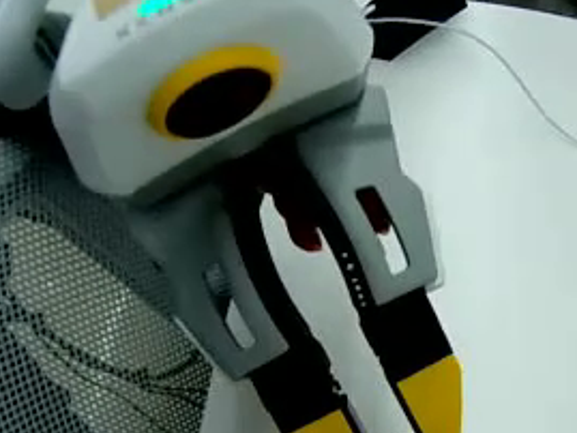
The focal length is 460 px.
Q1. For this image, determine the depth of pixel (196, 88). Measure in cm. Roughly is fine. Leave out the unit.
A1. 9

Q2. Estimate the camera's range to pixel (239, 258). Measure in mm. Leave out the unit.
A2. 132

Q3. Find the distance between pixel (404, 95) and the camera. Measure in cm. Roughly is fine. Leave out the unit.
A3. 41

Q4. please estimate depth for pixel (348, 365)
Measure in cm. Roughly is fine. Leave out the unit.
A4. 23

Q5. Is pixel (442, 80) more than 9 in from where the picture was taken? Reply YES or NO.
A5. YES.

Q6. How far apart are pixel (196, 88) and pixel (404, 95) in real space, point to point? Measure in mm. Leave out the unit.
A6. 354

